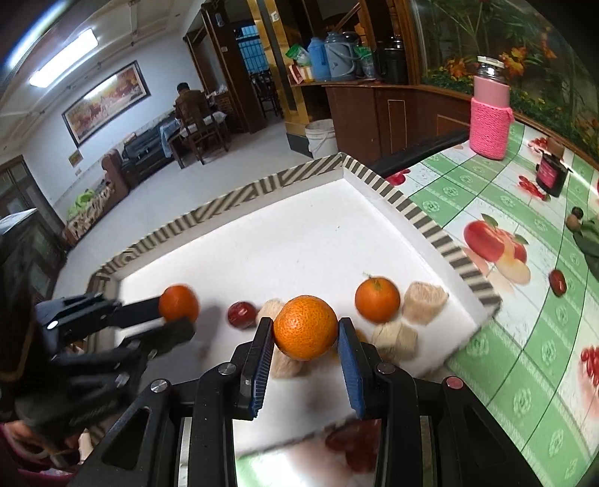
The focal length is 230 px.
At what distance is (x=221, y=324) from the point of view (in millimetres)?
179

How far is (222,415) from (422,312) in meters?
0.14

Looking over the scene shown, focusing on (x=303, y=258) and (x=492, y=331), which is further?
(x=303, y=258)

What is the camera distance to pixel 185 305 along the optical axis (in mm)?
146

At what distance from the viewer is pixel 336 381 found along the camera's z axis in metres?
0.14

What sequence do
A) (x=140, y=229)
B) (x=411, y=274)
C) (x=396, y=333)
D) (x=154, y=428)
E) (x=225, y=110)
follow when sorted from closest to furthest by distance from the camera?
(x=154, y=428) < (x=396, y=333) < (x=411, y=274) < (x=140, y=229) < (x=225, y=110)

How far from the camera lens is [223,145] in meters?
2.78

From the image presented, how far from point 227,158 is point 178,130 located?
105.2 cm

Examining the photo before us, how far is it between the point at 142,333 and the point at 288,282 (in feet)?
0.40

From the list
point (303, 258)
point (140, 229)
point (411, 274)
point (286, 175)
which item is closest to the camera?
point (411, 274)

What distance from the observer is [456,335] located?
5.35 inches

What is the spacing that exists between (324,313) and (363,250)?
0.339 ft

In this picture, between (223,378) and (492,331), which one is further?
(492,331)

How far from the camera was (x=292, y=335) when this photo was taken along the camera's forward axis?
10.6 centimetres

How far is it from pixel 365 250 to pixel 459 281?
3.38 inches

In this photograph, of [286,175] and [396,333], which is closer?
[396,333]

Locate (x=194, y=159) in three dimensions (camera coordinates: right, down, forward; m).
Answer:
(-1.649, -1.641, 3.009)

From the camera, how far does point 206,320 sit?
0.18 meters

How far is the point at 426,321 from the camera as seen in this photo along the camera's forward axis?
0.476ft

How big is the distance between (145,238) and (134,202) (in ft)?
11.64

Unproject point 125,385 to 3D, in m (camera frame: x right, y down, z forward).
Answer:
(-0.089, 0.060, 0.080)

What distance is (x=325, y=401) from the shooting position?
129 millimetres

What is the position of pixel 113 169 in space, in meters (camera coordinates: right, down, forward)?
(-3.251, -1.683, 2.756)
